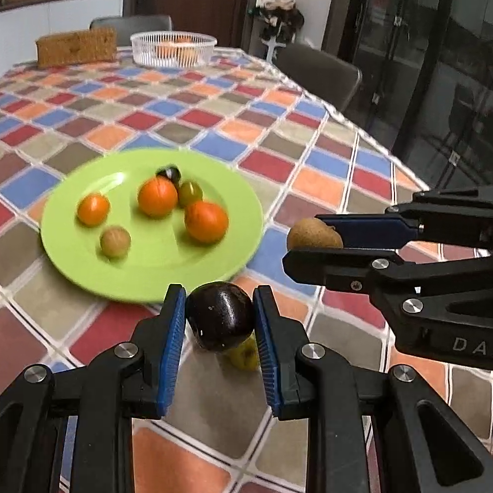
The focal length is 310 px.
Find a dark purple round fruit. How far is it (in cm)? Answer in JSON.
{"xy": [221, 314], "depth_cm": 10.9}
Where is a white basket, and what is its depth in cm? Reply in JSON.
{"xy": [179, 49], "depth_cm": 73.9}
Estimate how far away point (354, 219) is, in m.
0.15
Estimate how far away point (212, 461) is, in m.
0.15
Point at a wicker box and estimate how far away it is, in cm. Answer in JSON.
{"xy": [93, 45], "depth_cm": 76.2}
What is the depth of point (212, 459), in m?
0.15
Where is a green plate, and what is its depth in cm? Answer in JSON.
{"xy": [162, 256], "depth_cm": 26.9}
